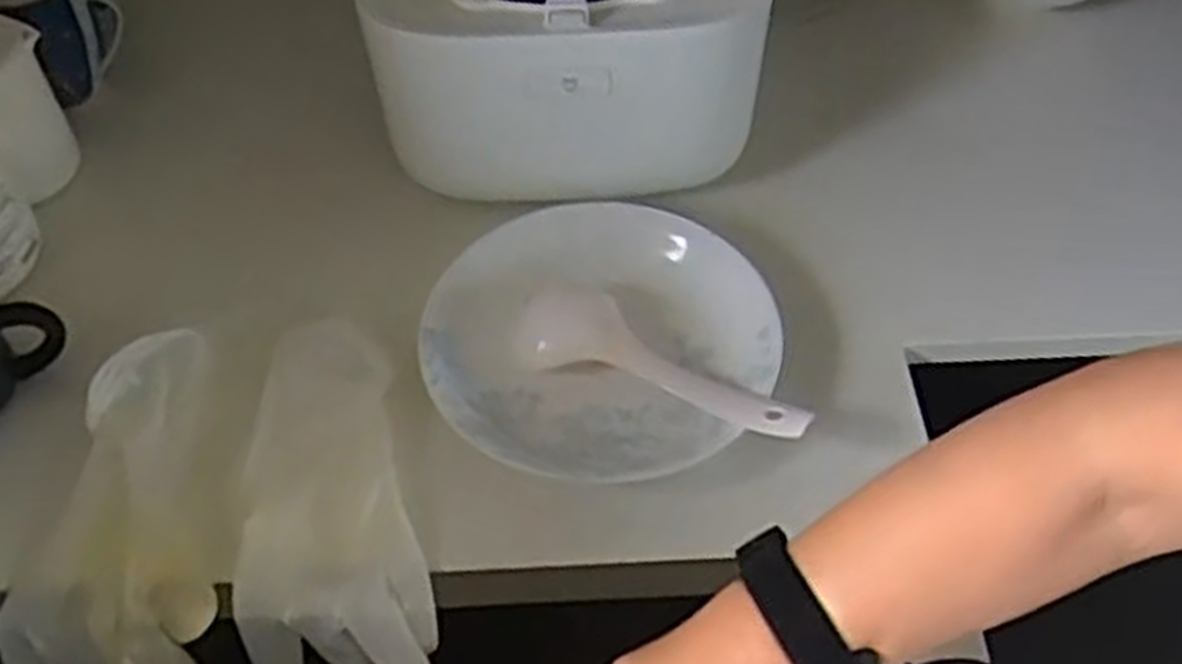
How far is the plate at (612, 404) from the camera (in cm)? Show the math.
Endpoints: (416, 345), (784, 345)
Real size ~ 21.0 cm
Apparent size = 784 - 416 = 368 px
Focal length ~ 1100 px
Distance = focal length * real size / apparent size = 1100 * 21.0 / 368 = 62.8 cm
